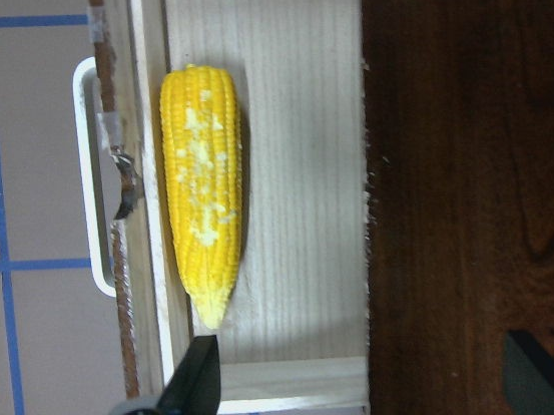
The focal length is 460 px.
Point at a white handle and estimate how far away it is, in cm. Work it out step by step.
Pixel: (85, 86)
Edge pixels: (83, 60), (102, 291)
Apparent size = √((102 − 83)² + (291 − 60)²) = 232 px
Actual size ≈ 15.8 cm
Depth = focal length × actual size ÷ apparent size = 460 × 15.8 ÷ 232 = 31.3 cm
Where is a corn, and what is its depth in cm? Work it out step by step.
Pixel: (199, 111)
Edge pixels: (196, 67), (216, 327)
Apparent size = √((216 − 196)² + (327 − 67)²) = 261 px
Actual size ≈ 18.0 cm
Depth = focal length × actual size ÷ apparent size = 460 × 18.0 ÷ 261 = 31.7 cm
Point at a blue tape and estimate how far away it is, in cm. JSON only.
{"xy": [65, 19], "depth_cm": 44.6}
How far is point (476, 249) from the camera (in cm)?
26.4
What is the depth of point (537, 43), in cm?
25.5
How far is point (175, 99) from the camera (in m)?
0.293
